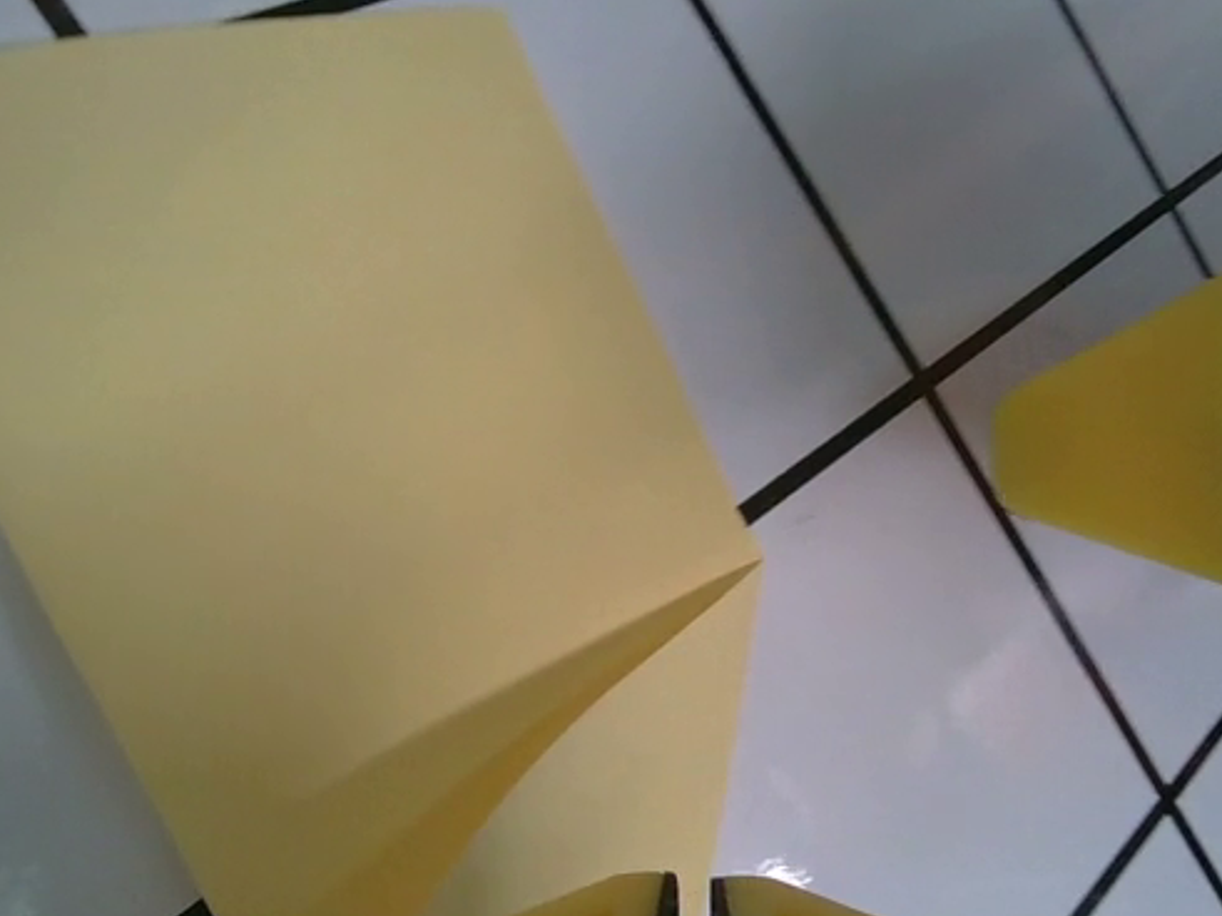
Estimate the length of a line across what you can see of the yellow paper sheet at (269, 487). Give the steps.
True size ≈ 9.6 cm
Edge pixels: (41, 598), (642, 309)
Size in the image = √((642 - 41)² + (598 - 309)²) = 667 px
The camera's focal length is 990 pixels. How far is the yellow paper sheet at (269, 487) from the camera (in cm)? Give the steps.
Distance = focal length · true size / size in the image = 990 · 9.6 / 667 = 14.2 cm
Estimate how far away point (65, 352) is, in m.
0.12
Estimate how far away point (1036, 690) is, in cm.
19.1
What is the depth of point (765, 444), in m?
0.17
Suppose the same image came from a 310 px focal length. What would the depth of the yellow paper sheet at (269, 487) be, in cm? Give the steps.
Distance = focal length · true size / size in the image = 310 · 9.6 / 667 = 4.5 cm
